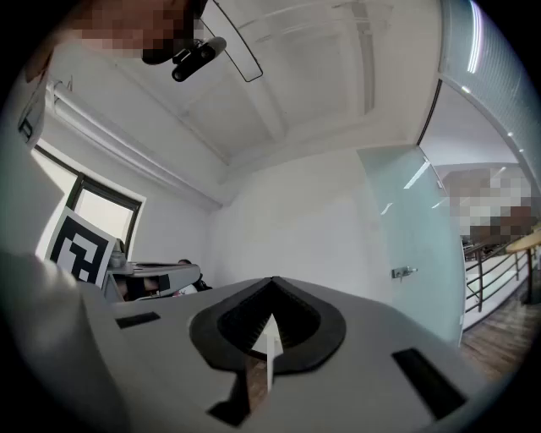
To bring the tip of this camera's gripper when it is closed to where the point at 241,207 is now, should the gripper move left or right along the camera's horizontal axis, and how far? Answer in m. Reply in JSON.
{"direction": "left", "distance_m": 0.437}

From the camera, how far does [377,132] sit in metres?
1.464

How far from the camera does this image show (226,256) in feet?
5.382

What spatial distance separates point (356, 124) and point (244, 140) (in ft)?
6.748

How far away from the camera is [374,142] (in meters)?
1.446

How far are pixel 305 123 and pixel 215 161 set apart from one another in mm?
1846

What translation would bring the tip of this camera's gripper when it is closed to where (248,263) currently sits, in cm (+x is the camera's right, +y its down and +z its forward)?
(-28.3, 52.7, 136.5)

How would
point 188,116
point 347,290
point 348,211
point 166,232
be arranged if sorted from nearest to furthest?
point 347,290
point 348,211
point 166,232
point 188,116

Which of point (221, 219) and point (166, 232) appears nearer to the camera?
point (166, 232)

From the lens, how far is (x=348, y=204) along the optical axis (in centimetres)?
120.6

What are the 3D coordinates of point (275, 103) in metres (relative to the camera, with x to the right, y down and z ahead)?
(0.062, -1.823, 1.693)

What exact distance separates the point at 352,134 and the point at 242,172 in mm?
2019

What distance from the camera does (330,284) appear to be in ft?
3.412

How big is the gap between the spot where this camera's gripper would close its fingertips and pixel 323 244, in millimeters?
1223

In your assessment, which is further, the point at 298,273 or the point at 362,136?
the point at 362,136

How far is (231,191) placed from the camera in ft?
6.653

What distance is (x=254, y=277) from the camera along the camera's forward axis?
137.8 cm

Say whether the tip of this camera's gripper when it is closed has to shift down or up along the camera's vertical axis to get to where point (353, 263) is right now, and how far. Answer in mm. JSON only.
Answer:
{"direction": "down", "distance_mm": 389}

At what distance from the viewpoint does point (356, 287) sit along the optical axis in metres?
0.936

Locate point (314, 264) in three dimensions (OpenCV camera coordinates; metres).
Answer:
(0.408, 0.478, 1.169)

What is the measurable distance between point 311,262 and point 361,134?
2.041 metres

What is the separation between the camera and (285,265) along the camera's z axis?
1280mm

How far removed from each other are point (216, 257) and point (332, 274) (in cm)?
150.4

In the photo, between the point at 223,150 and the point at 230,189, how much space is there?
107.5 centimetres

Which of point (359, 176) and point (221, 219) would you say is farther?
point (221, 219)

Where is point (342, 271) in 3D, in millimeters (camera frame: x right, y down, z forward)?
(650, 514, 1037)

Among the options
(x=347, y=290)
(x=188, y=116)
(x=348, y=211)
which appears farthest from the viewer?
(x=188, y=116)
